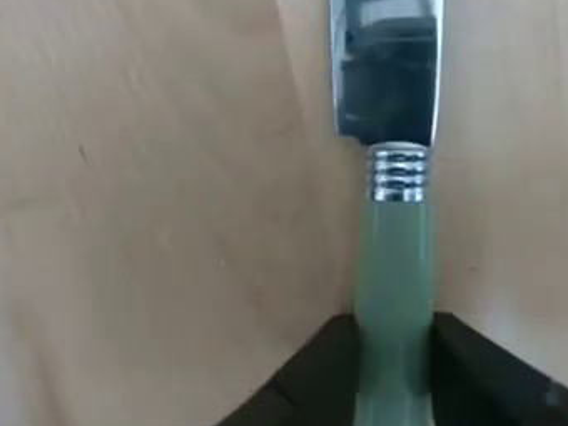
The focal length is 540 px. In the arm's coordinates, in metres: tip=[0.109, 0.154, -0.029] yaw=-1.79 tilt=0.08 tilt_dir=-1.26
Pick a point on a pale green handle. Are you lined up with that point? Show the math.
Pale green handle: at (393, 299)
Going straight down, the gripper lands at: (389, 333)
Gap right in the image ≈ -0.002 m
Gap up in the image ≈ 0.015 m
Image right, in the arm's axes = (cos(yaw), sin(yaw)) = (cos(-1.79), sin(-1.79)) = (-0.217, -0.976)
Image up, in the arm's axes = (-sin(yaw), cos(yaw)) = (0.976, -0.217)
Move = gap right * image right + gap up * image up = -0.002 * (-0.217, -0.976) + 0.015 * (0.976, -0.217) = (0.015, -0.001) m
Goal = tip + move = (0.109, 0.154) + (0.015, -0.001) = (0.124, 0.153) m
Distance to move = sqrt(0.015^2 + (-0.001)^2) = 0.015 m
Lined up (within 0.02 m)? 0.015 < 0.02, so yes
